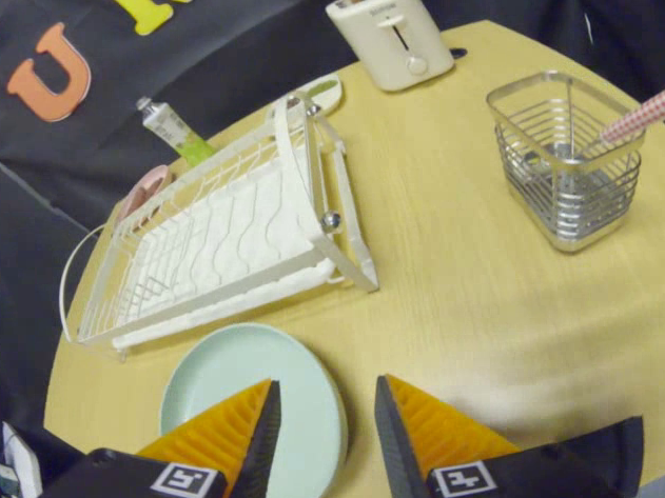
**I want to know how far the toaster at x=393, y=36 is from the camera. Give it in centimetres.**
About 34.7 cm.

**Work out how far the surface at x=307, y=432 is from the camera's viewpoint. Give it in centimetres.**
19.7 cm.

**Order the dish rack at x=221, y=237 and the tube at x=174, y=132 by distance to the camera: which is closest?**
The dish rack.

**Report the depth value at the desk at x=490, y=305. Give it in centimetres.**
Its depth is about 19.9 cm.

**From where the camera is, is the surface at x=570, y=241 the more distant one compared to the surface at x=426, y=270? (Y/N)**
N

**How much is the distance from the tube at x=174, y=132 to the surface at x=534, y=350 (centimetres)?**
About 62.8 cm, straight-line.

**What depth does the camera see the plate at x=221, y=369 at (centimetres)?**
27.1 cm or so.

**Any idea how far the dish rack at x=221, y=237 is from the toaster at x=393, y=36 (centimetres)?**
Roughly 37.2 cm.

